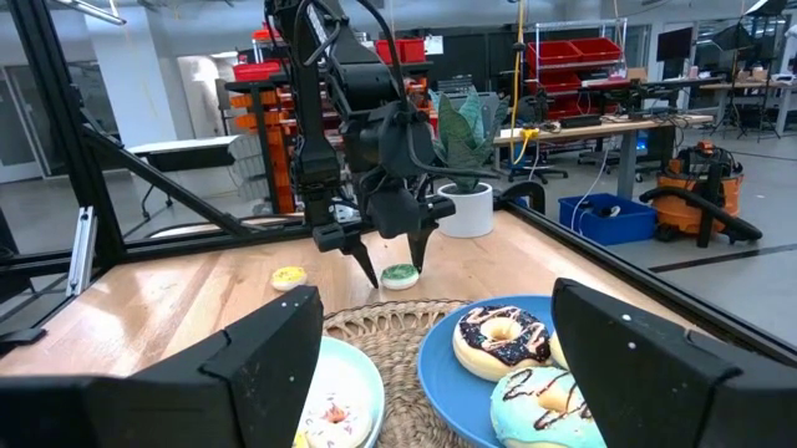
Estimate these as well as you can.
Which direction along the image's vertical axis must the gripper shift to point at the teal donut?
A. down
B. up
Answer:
A.
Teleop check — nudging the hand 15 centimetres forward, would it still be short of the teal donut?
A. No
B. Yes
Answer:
A.
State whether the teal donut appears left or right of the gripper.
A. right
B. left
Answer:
A.
